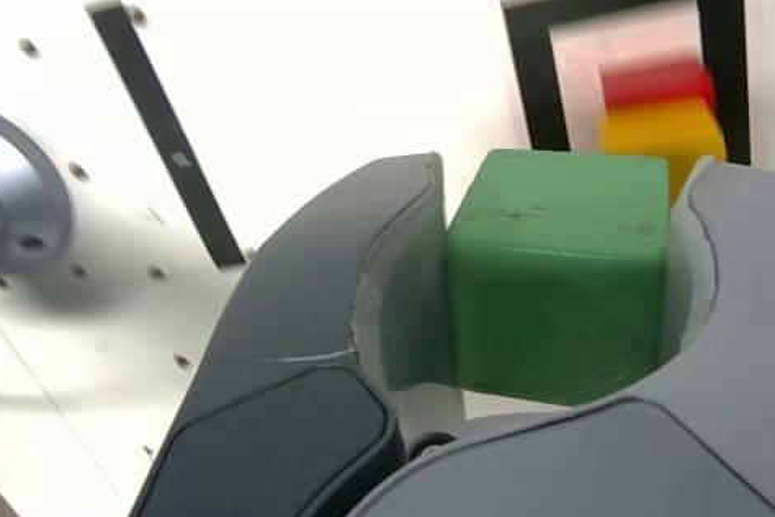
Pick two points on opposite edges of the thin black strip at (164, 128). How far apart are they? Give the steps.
Real span ≈ 14.8 cm
Edges: (101, 1), (233, 264)
Span in the image = √((233 − 101)² + (264 − 1)²) = 294 px
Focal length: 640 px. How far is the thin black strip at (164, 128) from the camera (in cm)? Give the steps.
Distance from the camera = focal length × real span / span in the image = 640 × 14.8 / 294 = 32.2 cm
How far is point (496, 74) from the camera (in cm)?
28.9
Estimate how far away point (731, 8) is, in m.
0.262
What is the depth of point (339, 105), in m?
0.306
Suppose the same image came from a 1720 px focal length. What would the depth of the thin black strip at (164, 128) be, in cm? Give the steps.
Distance from the camera = focal length × real span / span in the image = 1720 × 14.8 / 294 = 86.6 cm
